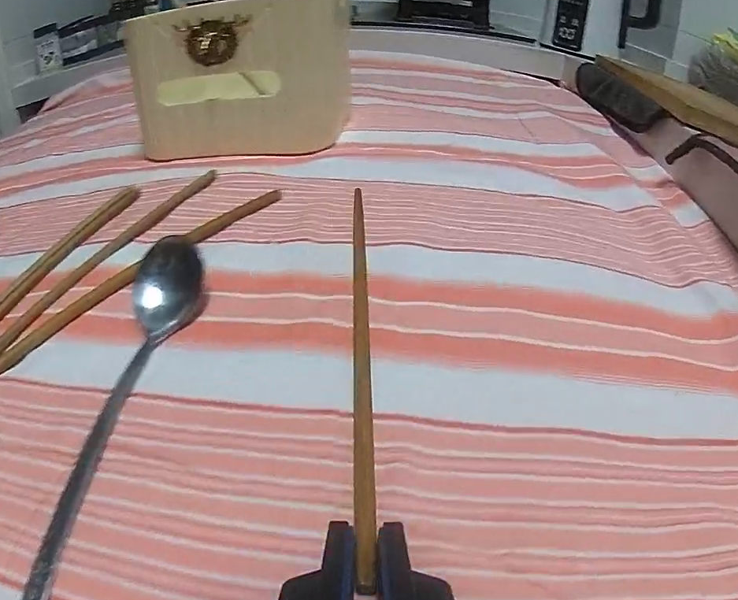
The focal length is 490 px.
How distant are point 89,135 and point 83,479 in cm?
46.7

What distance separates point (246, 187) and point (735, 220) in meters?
0.316

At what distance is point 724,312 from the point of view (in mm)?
204

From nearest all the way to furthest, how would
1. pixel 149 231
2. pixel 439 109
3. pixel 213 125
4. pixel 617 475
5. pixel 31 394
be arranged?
pixel 617 475
pixel 31 394
pixel 149 231
pixel 213 125
pixel 439 109

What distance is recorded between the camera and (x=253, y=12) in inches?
11.22

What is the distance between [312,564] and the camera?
11.3cm

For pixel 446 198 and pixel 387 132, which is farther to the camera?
pixel 387 132

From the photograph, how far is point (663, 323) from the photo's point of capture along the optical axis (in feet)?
0.655

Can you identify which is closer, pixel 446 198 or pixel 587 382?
pixel 587 382

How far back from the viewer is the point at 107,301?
20.7cm

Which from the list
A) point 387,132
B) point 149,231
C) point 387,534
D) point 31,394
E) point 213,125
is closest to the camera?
point 387,534

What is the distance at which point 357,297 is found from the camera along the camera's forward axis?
0.205 m

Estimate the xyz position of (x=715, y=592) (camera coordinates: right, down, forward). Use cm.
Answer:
(10.6, 8.0, 9.7)

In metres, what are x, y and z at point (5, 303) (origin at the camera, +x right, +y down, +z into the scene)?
(-0.192, -0.010, 0.206)

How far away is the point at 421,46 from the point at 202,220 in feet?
1.898

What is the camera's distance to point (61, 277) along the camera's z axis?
0.739 ft

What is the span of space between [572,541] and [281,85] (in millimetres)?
324

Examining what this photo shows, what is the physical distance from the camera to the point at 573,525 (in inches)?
4.76

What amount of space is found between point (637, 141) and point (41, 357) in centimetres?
50.2

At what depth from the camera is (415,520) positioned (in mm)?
124

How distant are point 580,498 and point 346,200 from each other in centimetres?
20.9

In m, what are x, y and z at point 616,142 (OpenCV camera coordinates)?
(0.240, -0.169, 0.421)

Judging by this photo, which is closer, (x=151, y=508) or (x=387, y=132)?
(x=151, y=508)
